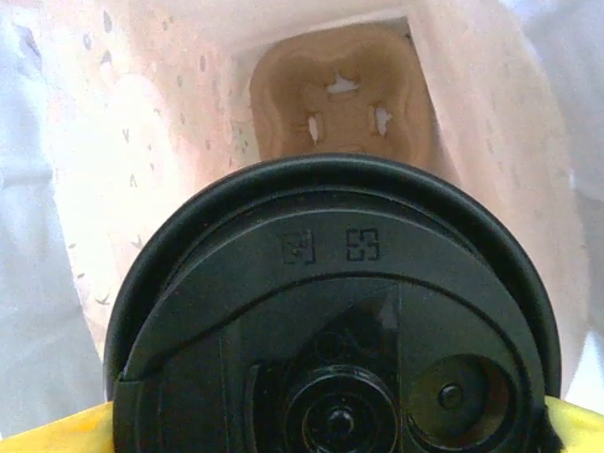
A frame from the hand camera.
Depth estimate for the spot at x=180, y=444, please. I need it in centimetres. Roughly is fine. 8
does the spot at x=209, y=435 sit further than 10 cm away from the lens No.
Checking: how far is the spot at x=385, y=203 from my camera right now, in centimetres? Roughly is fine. 9
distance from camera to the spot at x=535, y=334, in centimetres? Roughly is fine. 9
